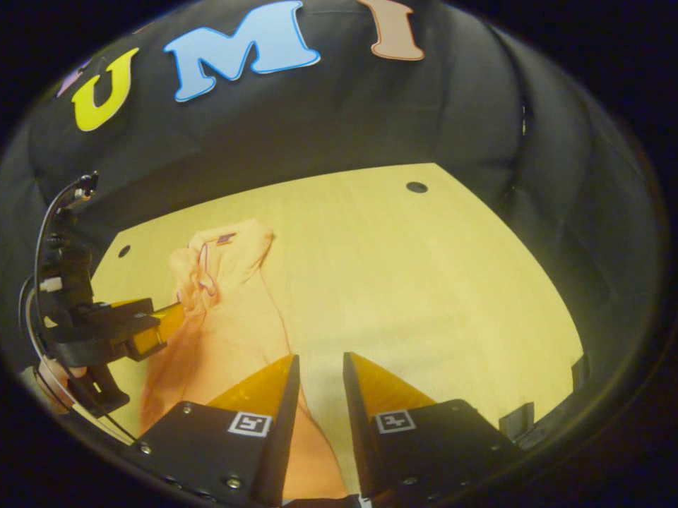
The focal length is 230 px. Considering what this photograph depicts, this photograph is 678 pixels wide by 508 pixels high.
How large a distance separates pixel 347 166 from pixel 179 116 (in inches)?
19.50

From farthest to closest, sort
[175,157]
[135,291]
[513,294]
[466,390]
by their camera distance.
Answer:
[175,157] > [135,291] > [513,294] > [466,390]

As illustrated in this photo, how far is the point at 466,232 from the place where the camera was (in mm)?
395

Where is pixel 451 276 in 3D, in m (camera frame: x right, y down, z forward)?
(0.177, 0.038, 0.323)

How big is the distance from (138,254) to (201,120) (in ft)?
1.422

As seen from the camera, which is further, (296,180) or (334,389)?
(296,180)

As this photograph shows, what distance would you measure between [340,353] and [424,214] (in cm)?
34.9

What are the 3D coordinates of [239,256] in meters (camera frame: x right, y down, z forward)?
(-0.179, 0.004, 0.378)

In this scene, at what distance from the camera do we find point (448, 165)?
0.612m

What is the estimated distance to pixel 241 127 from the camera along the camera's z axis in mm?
437

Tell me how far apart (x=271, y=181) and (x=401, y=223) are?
390 mm

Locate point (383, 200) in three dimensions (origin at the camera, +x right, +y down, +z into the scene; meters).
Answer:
(0.101, -0.137, 0.494)

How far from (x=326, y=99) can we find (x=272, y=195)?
32.0 centimetres

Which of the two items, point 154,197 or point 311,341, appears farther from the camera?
point 154,197

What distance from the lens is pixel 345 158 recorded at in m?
0.582

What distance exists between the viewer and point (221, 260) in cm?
37.5

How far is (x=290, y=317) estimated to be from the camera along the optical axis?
294 mm

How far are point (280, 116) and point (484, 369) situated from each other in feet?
2.208

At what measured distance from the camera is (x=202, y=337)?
10.33 inches

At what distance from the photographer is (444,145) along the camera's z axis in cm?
56.5

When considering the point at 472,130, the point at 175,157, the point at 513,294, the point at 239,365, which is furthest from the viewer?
the point at 472,130

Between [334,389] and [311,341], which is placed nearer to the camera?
[334,389]

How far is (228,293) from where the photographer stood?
1.058ft
